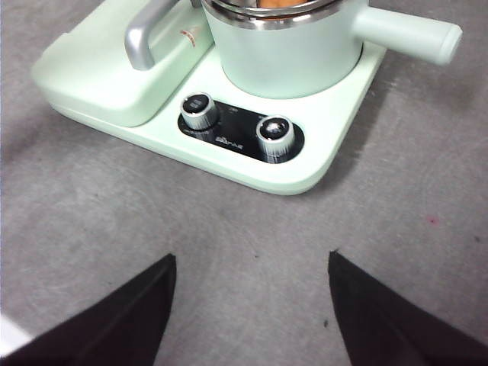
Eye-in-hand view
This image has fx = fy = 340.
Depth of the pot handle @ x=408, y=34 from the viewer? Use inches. 11.0 in
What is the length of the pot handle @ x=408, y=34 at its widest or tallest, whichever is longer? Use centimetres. 8.3 cm
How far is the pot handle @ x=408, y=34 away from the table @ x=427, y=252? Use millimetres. 182 mm
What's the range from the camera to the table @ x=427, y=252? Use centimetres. 29.7 cm
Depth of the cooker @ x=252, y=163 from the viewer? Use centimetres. 30.9 cm
